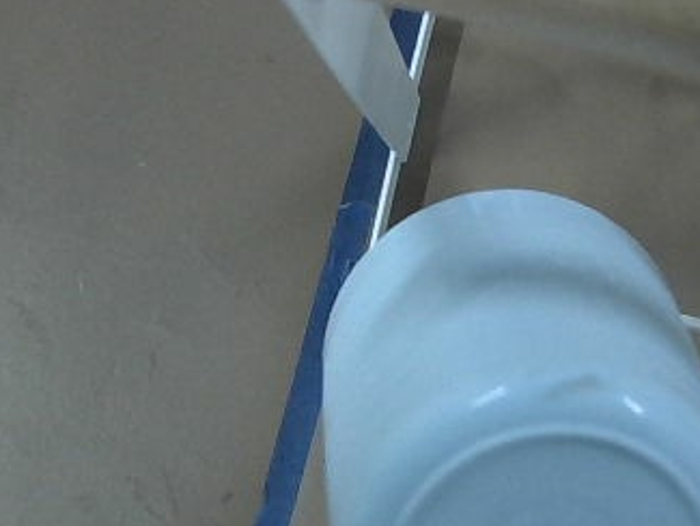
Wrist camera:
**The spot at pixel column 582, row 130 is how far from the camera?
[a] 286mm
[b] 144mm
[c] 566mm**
[a]

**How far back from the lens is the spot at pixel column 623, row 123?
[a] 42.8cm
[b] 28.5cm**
[b]

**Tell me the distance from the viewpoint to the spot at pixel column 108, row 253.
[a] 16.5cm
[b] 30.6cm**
[b]

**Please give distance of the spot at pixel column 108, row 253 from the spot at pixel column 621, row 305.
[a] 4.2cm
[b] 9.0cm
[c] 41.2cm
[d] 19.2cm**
[d]

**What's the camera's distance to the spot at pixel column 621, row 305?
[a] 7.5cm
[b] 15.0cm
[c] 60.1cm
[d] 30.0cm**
[b]

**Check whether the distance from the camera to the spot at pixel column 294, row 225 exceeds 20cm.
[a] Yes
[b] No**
[a]

